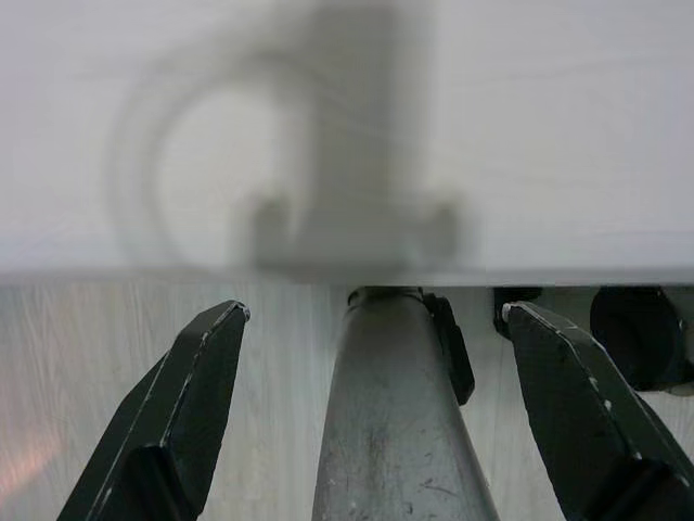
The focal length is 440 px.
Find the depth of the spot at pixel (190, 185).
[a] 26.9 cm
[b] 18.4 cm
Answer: [b]
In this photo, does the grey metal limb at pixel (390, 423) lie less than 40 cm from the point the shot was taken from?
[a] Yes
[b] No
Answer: [a]
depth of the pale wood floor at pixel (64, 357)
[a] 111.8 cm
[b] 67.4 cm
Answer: [b]
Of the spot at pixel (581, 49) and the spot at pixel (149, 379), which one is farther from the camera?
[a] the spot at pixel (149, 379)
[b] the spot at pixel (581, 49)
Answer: [b]
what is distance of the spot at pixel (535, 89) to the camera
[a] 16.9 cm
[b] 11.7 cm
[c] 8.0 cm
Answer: [a]
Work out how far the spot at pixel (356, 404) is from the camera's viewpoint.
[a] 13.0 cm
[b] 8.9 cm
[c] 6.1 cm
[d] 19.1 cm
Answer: [d]
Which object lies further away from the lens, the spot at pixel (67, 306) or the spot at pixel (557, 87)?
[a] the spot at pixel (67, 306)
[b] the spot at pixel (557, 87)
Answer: [a]
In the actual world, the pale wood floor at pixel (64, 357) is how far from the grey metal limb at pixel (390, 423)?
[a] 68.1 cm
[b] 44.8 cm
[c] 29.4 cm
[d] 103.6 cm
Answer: [a]
